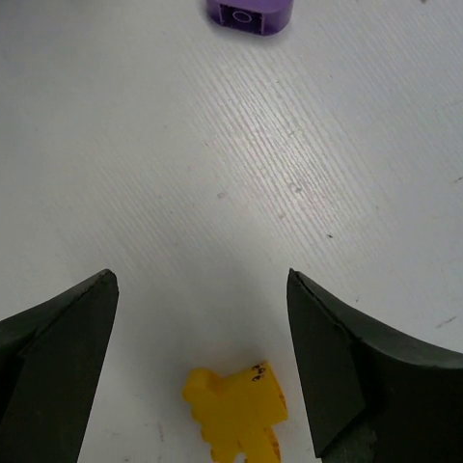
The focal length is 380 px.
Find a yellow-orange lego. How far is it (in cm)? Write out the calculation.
Location: (237, 407)
Edges: (196, 419), (286, 410)
Size in the image = √((286 − 196)² + (419 − 410)²) = 90 px
True size ≈ 6.2 cm
Distance = focal length × true size / size in the image = 380 × 6.2 / 90 = 26.2 cm
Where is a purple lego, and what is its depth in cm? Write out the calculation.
Location: (257, 16)
Edges: (211, 17), (289, 17)
Size in the image = 289 − 211 = 78 px
True size ≈ 5.5 cm
Distance = focal length × true size / size in the image = 380 × 5.5 / 78 = 26.8 cm
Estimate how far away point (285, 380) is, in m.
0.28
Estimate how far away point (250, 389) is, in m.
0.25
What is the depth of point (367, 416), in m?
0.07
